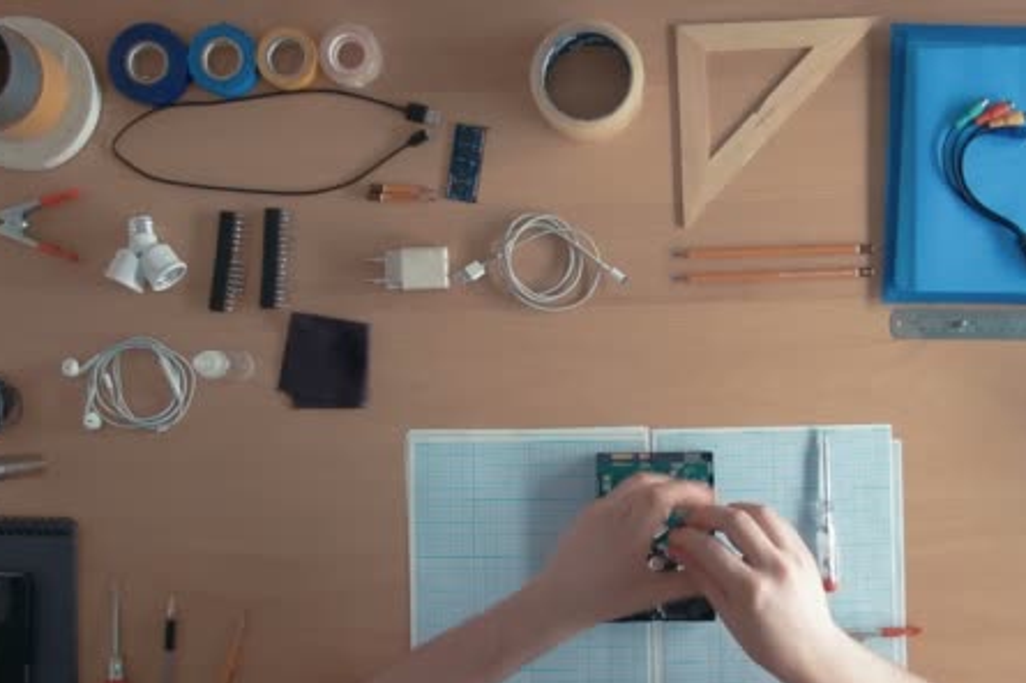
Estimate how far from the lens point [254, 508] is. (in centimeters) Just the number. 110.7
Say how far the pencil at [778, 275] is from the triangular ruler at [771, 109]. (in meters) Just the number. 0.141
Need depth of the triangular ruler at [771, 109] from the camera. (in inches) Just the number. 42.7
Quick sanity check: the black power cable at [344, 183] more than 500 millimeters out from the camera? yes
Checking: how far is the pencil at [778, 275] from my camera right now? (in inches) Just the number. 43.0
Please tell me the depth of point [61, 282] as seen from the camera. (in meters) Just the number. 1.119
